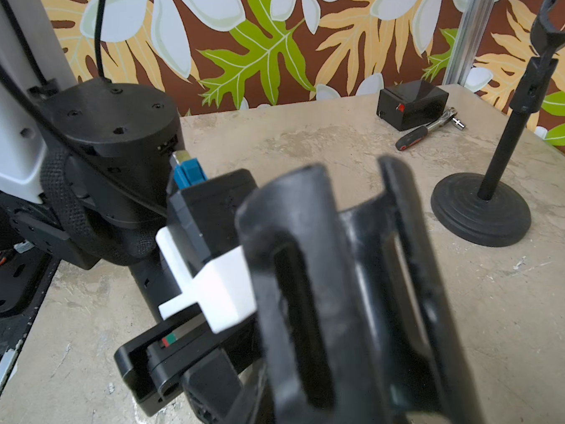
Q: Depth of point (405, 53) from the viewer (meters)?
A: Somewhere near 0.598 meters.
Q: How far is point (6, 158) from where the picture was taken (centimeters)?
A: It's about 18.4 centimeters away.
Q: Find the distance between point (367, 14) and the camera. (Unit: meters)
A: Roughly 0.537 meters from the viewpoint.
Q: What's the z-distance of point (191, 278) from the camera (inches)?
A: I'd say 4.5 inches.
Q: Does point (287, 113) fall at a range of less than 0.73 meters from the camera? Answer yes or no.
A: yes
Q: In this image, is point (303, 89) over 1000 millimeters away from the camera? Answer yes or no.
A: no
